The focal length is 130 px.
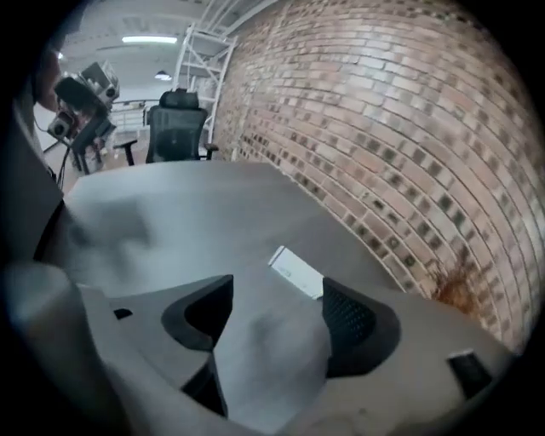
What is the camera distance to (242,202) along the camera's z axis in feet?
1.10

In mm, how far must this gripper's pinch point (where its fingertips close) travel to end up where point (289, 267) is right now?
124

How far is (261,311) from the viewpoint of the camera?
0.16 m

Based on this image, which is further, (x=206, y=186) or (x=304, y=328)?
(x=206, y=186)

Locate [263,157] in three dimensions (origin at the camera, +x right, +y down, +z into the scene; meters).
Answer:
(-0.069, -0.431, 0.880)

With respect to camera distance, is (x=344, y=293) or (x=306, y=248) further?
(x=306, y=248)

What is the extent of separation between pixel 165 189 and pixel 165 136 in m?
1.01

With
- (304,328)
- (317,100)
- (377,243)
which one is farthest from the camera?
(317,100)

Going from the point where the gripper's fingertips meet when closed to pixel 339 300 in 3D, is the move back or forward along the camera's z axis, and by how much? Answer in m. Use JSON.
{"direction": "back", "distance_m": 0.039}

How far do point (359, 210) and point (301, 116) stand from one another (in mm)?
565

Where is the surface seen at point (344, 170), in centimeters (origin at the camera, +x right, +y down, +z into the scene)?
(30.5, -19.6, 49.1)

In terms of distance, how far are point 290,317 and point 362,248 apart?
0.35 m

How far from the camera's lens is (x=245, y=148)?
3.406ft

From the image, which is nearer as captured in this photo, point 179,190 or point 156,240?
point 156,240

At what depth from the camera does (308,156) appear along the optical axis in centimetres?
60.9

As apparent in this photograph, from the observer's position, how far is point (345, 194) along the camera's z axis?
1.671 feet

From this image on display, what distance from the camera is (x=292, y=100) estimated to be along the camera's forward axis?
0.59m

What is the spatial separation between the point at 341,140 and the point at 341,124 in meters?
0.07

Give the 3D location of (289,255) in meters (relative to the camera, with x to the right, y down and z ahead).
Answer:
(0.029, 0.071, 0.223)

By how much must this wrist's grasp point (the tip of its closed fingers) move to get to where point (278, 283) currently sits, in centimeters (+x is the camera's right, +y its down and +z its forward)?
(1.7, 6.2, 10.0)

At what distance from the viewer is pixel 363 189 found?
0.45 m

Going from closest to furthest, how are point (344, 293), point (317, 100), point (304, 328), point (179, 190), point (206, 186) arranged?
point (344, 293)
point (304, 328)
point (179, 190)
point (206, 186)
point (317, 100)

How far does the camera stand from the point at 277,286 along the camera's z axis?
202 mm

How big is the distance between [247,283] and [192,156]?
125.6 centimetres

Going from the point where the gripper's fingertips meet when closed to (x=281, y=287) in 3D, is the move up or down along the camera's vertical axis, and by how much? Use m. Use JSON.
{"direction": "down", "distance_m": 0.068}

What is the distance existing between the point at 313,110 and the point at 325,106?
68 mm

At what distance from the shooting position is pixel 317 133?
1.783 ft
